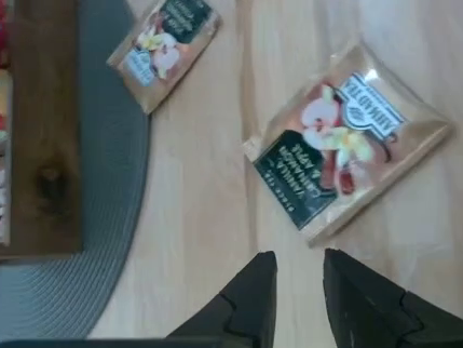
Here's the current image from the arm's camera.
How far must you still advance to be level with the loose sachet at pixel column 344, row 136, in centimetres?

approx. 5.5 cm

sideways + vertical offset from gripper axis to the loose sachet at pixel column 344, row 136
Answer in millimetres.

25 mm right, 29 mm up

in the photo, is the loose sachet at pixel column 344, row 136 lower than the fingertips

no

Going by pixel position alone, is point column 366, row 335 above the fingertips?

no

